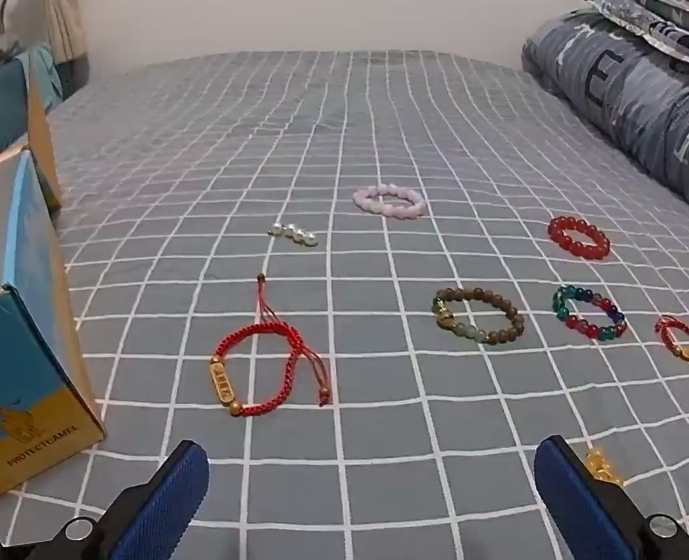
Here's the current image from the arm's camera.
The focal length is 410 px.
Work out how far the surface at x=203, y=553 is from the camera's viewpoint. 14.6 cm
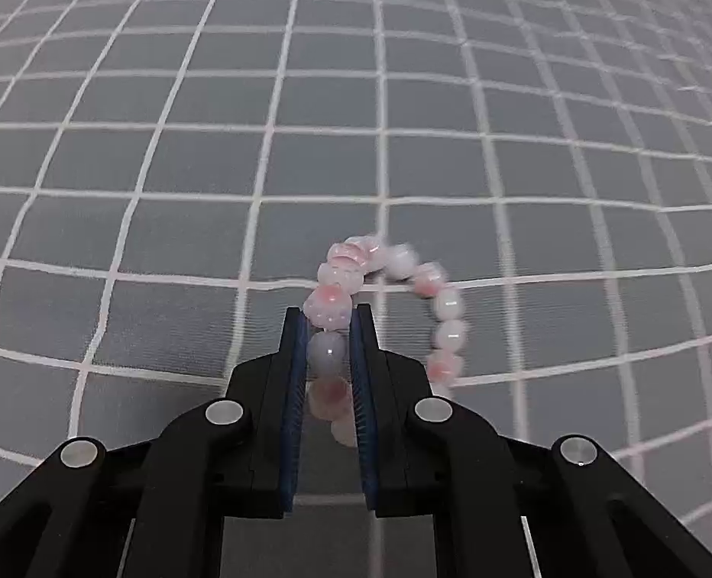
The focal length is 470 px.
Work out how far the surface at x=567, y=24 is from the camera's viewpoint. 26.5 cm
